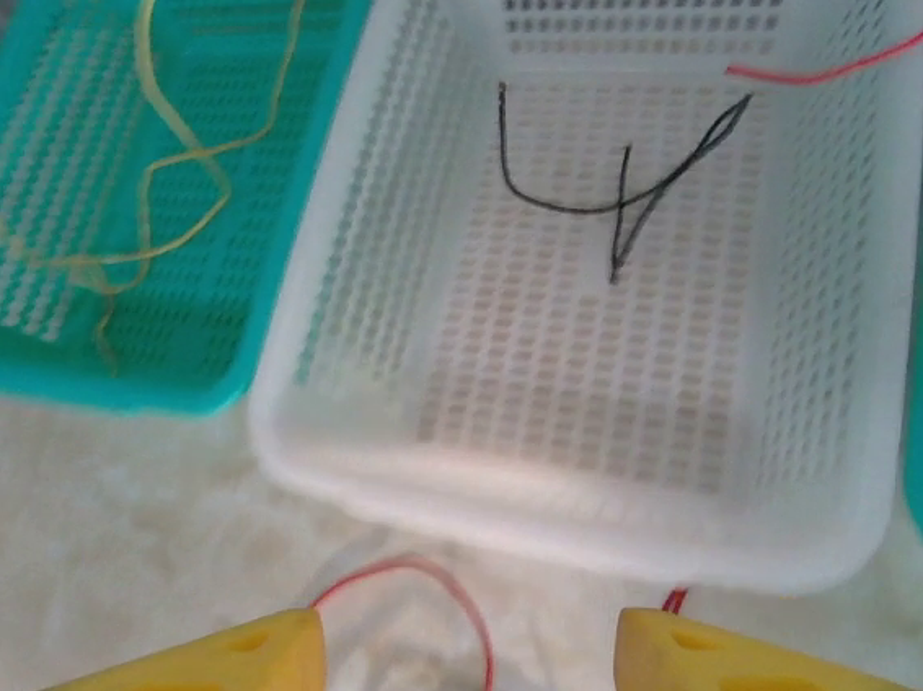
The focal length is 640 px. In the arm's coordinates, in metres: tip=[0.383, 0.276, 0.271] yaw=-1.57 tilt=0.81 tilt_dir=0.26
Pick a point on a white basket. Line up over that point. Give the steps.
White basket: at (597, 546)
Where the gripper would land: (595, 621)
Gap right in the image ~ 0.009 m
Gap up in the image ~ 0.028 m
Image right, in the arm's axes = (cos(yaw), sin(yaw)) = (cos(-1.57), sin(-1.57)) = (0.001, -1.000)
Image up, in the arm's axes = (-sin(yaw), cos(yaw)) = (1.000, 0.001)
Move = gap right * image right + gap up * image up = 0.009 * (0.001, -1.000) + 0.028 * (1.000, 0.001) = (0.028, -0.009) m
Goal = tip + move = (0.383, 0.276) + (0.028, -0.009) = (0.411, 0.267) m
Distance to move = sqrt(0.028**2 + (-0.009)**2) = 0.029 m
Lined up to begin with (within 0.02 m)? 0.029 >= 0.02, so no
